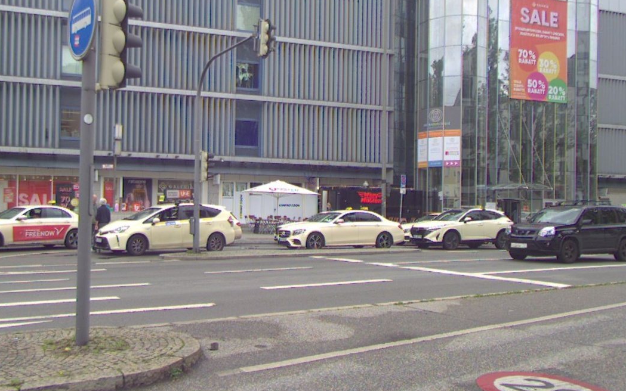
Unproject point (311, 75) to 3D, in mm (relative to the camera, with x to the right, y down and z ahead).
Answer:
(-229, -8086, 41750)

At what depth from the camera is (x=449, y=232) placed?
957 inches

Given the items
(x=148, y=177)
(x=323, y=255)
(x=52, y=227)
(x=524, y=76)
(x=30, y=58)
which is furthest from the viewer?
(x=524, y=76)

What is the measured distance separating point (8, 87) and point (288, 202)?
20.0 m

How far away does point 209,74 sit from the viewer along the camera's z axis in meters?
37.6

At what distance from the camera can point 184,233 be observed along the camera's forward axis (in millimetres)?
18223

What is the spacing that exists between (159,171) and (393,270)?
1064 inches

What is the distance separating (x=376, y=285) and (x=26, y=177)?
31.1 meters

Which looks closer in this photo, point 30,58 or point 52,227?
point 52,227

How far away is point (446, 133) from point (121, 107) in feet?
68.4

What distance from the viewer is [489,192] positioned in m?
40.7

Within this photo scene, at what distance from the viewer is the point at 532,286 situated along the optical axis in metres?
10.4

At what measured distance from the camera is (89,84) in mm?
4960

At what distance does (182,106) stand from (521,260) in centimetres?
2570

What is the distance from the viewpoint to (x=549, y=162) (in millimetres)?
43185

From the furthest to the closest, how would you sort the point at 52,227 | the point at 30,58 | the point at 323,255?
the point at 30,58 > the point at 52,227 > the point at 323,255

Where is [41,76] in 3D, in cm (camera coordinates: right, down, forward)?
(-1589, -676, 3255)

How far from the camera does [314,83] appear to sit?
4113 centimetres

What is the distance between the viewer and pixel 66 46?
5017mm

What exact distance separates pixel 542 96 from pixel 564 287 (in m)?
35.3

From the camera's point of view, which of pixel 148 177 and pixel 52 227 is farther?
pixel 148 177

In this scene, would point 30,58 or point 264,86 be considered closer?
point 30,58

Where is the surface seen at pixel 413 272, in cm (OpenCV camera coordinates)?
(214, 160, 1338)
